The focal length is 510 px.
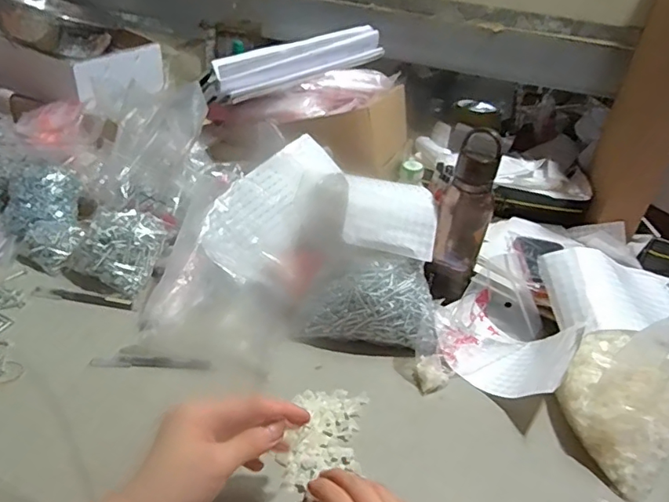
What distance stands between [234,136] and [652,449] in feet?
2.28

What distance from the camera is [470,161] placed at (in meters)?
0.63

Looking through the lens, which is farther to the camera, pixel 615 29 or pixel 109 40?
pixel 109 40

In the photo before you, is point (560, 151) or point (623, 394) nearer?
point (623, 394)

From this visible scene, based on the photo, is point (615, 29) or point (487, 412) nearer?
point (487, 412)

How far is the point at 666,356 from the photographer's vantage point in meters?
0.50

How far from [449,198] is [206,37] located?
669mm

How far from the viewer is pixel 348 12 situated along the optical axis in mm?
979

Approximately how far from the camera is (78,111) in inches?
34.26

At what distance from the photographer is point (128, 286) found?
0.67m

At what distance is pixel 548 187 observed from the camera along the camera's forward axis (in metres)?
0.90

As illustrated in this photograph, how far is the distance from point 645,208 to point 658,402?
405 millimetres

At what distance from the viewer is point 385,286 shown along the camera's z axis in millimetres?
616

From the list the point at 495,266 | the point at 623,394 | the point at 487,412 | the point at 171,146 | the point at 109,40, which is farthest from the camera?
the point at 109,40

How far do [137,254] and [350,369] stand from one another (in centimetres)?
31.9

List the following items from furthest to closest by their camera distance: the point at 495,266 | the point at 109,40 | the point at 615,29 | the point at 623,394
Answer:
the point at 109,40, the point at 615,29, the point at 495,266, the point at 623,394

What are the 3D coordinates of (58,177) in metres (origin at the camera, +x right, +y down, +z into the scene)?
(-0.409, -0.105, 0.769)

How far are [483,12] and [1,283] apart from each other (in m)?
0.85

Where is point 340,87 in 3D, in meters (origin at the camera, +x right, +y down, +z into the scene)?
(0.009, -0.255, 0.841)

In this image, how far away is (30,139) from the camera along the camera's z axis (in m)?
0.85

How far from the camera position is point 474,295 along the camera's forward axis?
0.64m

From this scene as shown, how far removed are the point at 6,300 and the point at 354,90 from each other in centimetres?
58.2

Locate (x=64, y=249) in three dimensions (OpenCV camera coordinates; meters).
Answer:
(-0.370, 0.001, 0.701)
